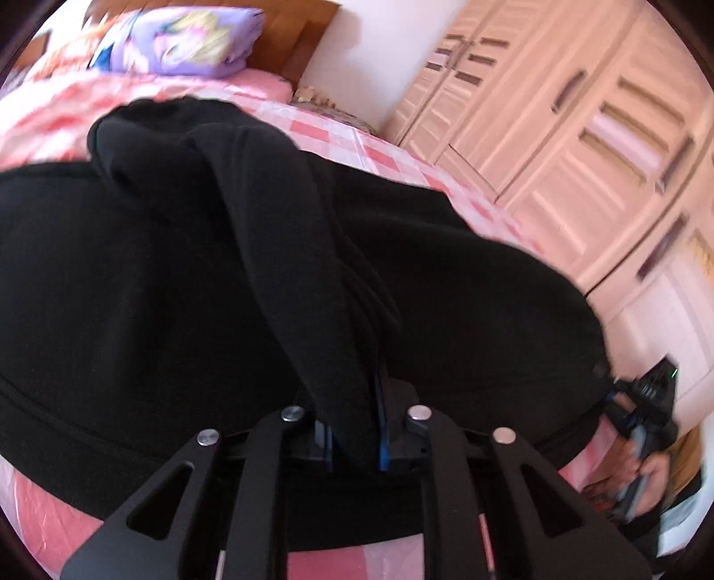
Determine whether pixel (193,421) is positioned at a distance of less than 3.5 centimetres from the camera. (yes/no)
no
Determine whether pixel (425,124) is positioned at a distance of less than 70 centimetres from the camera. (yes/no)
no
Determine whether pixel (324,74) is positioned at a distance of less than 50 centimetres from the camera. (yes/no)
no
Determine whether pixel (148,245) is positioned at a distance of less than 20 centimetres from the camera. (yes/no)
yes
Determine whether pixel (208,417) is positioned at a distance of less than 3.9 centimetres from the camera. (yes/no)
no
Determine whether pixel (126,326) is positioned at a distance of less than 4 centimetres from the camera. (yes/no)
no
